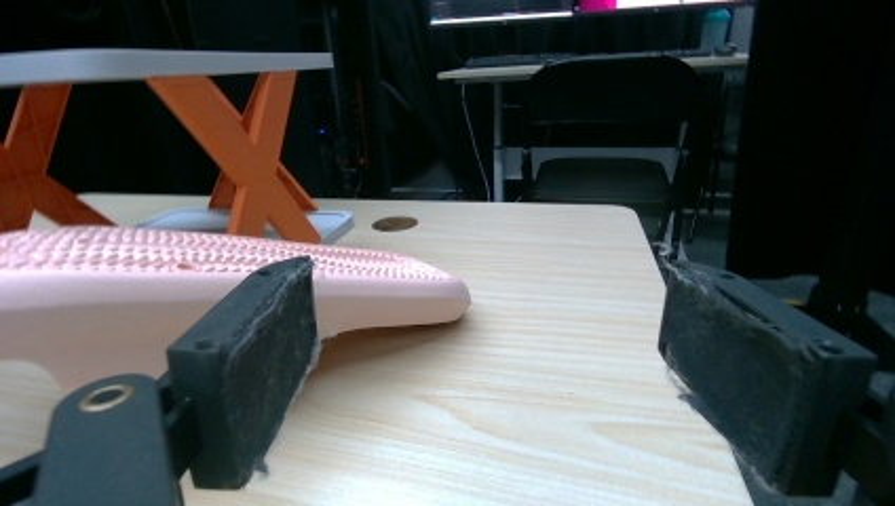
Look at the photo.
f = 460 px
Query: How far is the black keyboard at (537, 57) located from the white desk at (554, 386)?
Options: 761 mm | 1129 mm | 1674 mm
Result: 1674 mm
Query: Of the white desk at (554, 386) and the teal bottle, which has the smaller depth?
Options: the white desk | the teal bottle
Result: the white desk
